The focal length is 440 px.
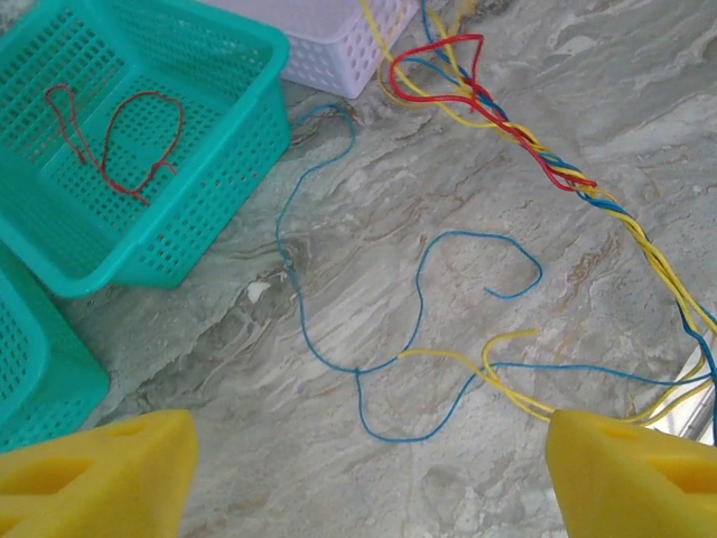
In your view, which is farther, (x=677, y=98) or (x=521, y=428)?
(x=677, y=98)

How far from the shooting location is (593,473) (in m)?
0.08

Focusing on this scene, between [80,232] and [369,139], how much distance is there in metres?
0.30

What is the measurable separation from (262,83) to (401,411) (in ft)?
0.87

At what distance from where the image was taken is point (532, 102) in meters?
0.39

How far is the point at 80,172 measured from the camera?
0.51 meters

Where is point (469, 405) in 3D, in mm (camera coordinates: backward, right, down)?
(-308, 74, 95)

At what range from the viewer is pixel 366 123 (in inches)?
16.79

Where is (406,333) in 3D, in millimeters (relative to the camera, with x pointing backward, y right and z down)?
(-339, 32, 49)

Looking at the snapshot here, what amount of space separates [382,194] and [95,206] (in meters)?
0.32

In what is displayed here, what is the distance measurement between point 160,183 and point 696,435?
1.657 feet

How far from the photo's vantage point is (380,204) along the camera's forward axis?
0.39 meters

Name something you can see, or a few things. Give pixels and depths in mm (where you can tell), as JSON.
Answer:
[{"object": "red cable", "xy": [141, 94]}, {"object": "cables", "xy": [551, 165]}, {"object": "teal basket", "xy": [203, 214], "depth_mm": 374}, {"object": "desk", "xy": [381, 191], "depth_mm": 393}]

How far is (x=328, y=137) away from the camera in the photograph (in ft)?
1.42

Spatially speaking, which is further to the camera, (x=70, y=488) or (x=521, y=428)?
(x=521, y=428)

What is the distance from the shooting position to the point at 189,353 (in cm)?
38.3

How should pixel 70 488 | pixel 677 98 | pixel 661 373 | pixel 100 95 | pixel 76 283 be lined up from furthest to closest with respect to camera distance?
pixel 100 95, pixel 677 98, pixel 76 283, pixel 661 373, pixel 70 488

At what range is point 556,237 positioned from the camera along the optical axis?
1.100 ft
